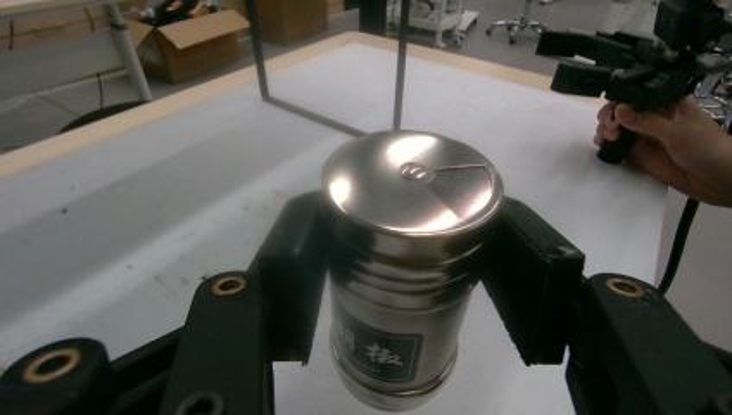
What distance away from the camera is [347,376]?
98 millimetres

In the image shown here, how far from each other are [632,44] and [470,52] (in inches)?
99.93

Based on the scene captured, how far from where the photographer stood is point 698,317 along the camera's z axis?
1027mm

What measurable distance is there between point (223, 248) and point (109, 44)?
1666mm

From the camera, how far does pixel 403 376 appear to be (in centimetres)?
8.9

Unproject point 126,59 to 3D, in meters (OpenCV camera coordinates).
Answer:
(-0.961, -0.595, 1.490)

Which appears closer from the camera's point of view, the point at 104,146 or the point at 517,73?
the point at 104,146

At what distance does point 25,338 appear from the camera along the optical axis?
0.726 feet

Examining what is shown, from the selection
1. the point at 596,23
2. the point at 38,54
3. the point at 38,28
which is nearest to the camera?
the point at 38,54

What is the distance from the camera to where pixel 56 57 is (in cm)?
136.4

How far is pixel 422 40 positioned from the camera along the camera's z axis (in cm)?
274.9

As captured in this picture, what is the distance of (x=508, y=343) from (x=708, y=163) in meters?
0.261

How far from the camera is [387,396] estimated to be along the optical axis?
94 mm

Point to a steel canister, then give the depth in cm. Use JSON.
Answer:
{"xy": [406, 260], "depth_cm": 6.9}

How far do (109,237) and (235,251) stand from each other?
0.101 m

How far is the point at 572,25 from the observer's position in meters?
3.147

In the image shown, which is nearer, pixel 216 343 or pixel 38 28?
pixel 216 343

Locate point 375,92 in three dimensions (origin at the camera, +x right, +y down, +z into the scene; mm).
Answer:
(12, -157, 508)
